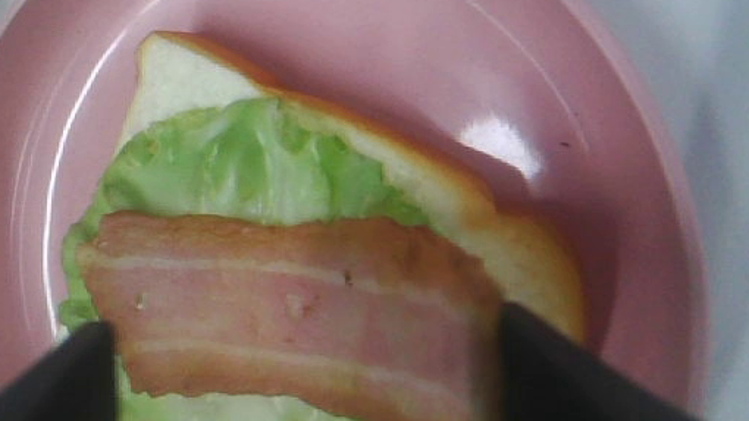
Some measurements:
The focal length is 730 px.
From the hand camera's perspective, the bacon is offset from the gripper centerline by 7 mm up.
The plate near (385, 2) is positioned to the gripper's right.
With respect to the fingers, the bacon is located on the right.
